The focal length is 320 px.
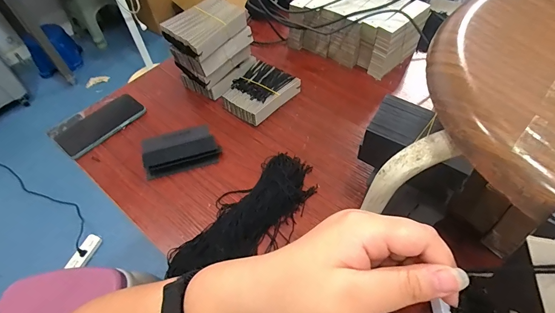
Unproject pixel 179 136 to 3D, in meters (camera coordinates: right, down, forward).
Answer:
(-0.183, -0.038, 0.598)

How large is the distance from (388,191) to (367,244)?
88 millimetres

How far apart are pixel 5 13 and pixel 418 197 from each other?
89.02 inches

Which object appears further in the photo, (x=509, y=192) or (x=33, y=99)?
(x=33, y=99)

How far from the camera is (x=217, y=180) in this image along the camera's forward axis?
1.774ft

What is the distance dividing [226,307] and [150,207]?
359 mm

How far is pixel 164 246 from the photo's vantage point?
476mm

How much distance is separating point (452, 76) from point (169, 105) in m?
0.61

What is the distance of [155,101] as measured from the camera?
2.296 ft

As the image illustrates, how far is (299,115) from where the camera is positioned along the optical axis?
625mm

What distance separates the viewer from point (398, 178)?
249 mm

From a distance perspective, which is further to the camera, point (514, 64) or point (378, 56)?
point (378, 56)

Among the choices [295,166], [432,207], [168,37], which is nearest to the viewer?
[432,207]

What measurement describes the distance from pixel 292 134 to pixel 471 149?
408 millimetres

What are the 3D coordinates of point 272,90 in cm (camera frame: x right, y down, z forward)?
(-1.0, -12.8, 61.6)

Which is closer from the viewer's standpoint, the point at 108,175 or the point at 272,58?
the point at 108,175

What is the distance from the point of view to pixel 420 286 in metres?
0.17

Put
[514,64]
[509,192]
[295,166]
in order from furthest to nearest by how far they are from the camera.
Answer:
[295,166], [514,64], [509,192]

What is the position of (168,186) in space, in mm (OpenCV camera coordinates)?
(-184, 51, 542)

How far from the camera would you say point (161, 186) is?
1.788 feet

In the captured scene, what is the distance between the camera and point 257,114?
58.7cm

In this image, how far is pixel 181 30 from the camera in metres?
0.56

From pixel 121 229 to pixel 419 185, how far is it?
118.3cm
